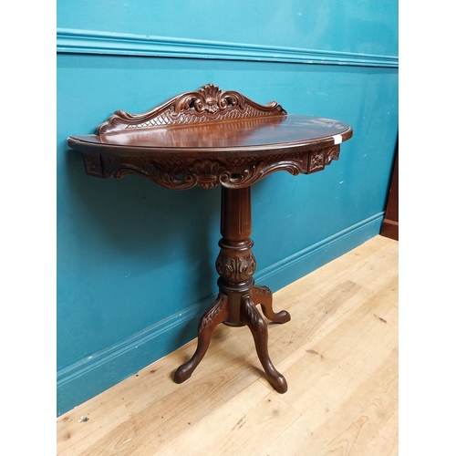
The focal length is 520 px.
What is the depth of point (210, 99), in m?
1.553
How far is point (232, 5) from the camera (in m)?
1.559
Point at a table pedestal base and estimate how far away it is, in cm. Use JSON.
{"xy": [238, 289], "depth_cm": 165.6}
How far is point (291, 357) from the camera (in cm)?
175.9
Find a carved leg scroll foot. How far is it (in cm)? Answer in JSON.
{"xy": [261, 342], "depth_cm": 164.3}
